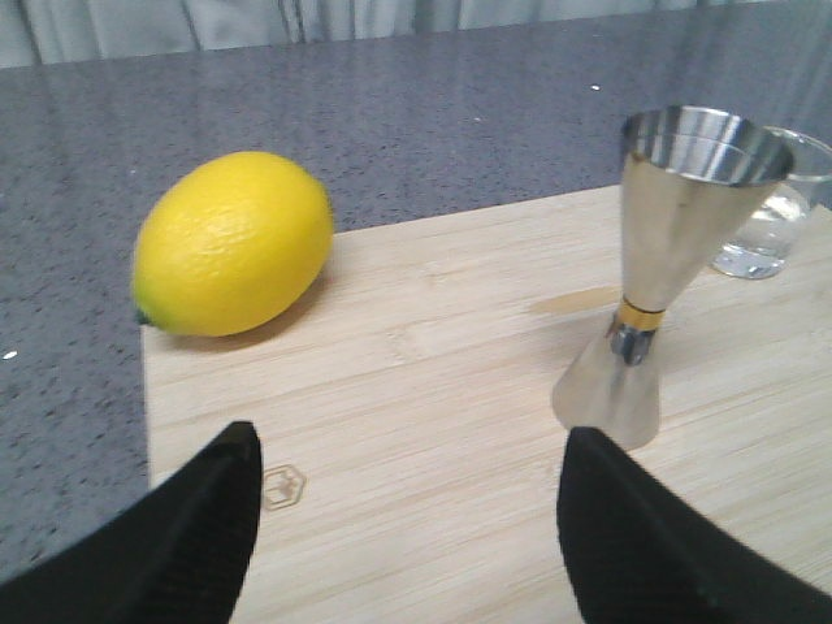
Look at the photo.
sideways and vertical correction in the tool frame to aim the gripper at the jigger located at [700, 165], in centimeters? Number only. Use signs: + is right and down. +8.7, -3.7
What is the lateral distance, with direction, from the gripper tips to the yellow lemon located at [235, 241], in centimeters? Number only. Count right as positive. -6.5
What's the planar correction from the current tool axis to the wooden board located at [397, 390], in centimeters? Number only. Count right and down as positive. -0.6, +5.6
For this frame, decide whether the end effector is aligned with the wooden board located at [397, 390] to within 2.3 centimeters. no
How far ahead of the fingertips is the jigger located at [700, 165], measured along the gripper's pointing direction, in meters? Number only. 0.096
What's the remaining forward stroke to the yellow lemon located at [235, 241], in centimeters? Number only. 13.2
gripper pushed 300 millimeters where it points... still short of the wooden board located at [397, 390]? no
